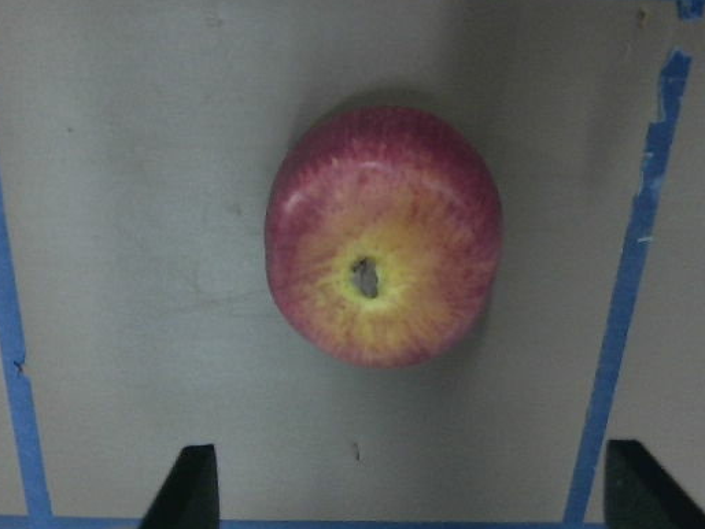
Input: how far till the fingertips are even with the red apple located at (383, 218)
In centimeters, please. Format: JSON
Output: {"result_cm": 2}
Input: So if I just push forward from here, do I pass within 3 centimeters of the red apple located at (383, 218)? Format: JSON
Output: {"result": false}
